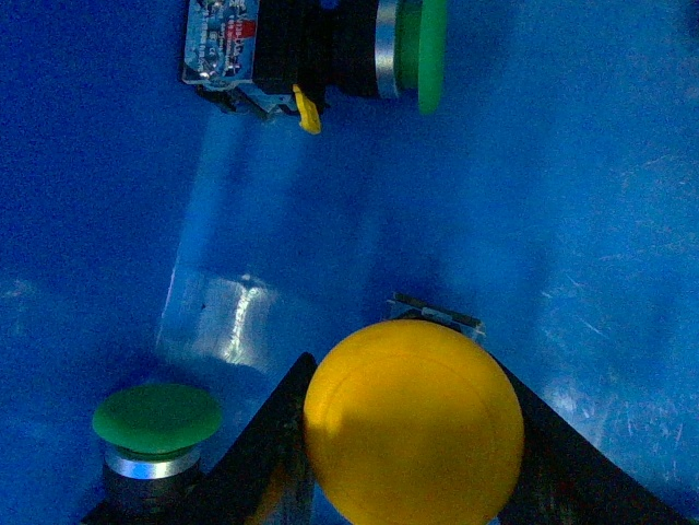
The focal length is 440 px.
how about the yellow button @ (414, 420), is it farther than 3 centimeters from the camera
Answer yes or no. yes
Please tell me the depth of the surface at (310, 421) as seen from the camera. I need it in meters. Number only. 0.076
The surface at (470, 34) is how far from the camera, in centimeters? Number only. 14.4
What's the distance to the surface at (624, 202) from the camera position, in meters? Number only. 0.138
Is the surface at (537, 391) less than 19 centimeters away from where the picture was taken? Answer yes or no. yes
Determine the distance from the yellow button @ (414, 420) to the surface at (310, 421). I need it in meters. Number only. 0.018
